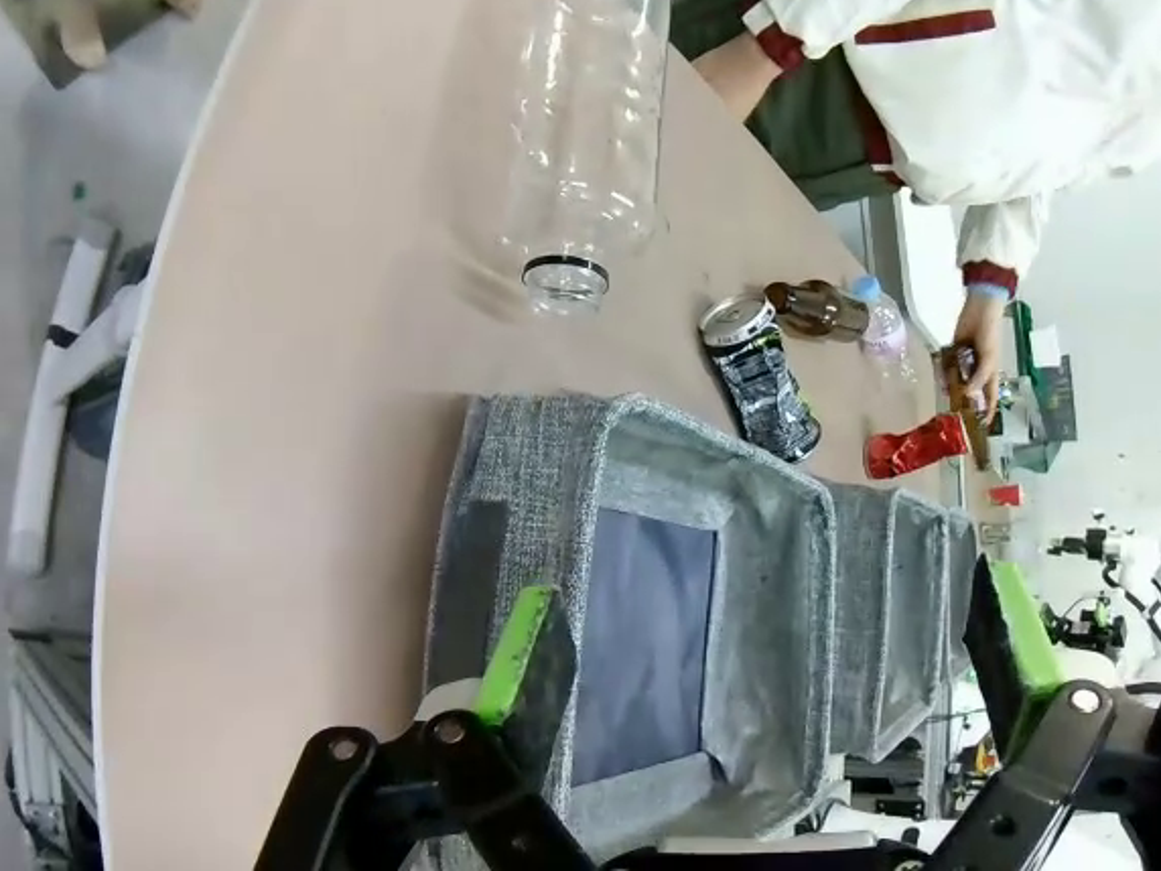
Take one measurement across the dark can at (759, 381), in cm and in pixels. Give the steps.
Real size ≈ 4.7 cm
Edge pixels: (730, 393), (788, 370)
Size in pixels = √((788 - 730)² + (393 - 370)²) = 62 px
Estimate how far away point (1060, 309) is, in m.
3.420
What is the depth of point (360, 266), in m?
0.294
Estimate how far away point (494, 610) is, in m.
0.284
